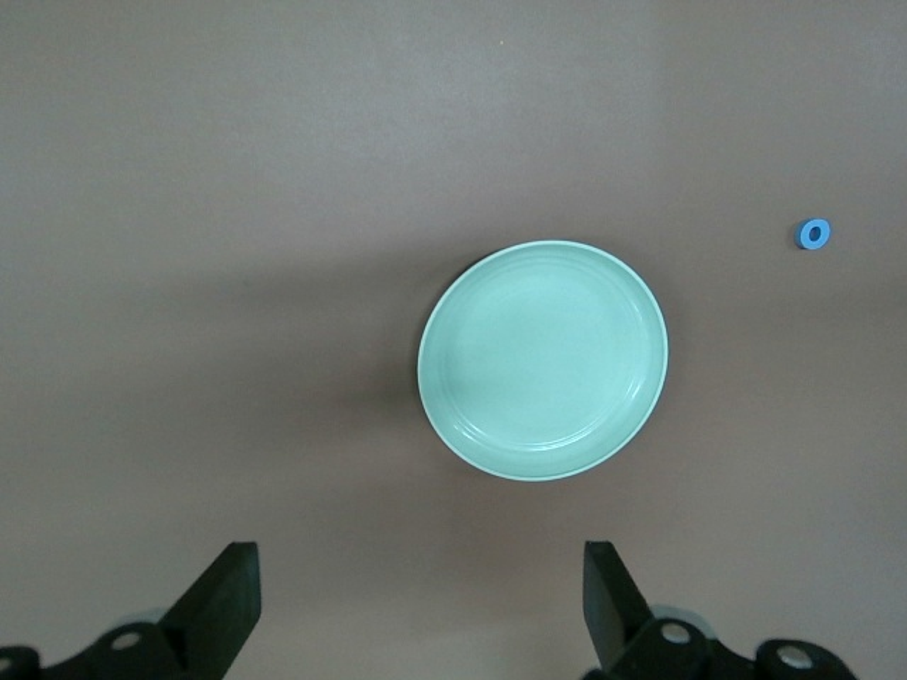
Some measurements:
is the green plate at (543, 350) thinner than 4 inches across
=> No
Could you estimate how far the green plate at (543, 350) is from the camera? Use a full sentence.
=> The image puts the green plate at (543, 350) at a depth of 17.5 inches.
